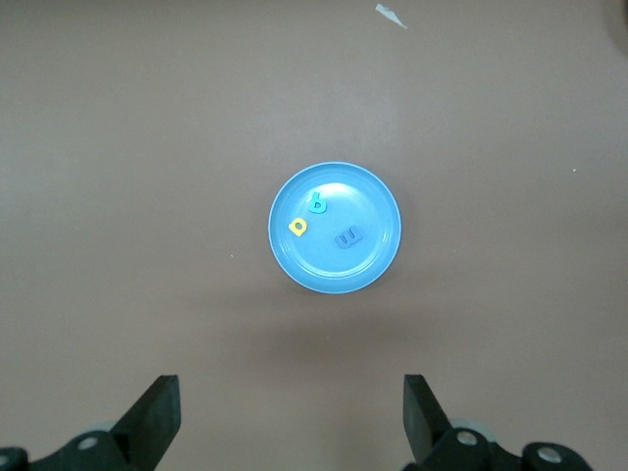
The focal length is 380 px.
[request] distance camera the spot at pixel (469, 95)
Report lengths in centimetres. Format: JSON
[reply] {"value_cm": 55.7}
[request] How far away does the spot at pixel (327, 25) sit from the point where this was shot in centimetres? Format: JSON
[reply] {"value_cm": 55.2}
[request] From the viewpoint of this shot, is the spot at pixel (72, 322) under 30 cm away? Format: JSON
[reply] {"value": false}
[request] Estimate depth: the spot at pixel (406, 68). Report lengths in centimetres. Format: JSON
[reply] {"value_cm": 55.5}
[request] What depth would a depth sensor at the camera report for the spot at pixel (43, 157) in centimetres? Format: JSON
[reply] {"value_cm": 59.3}
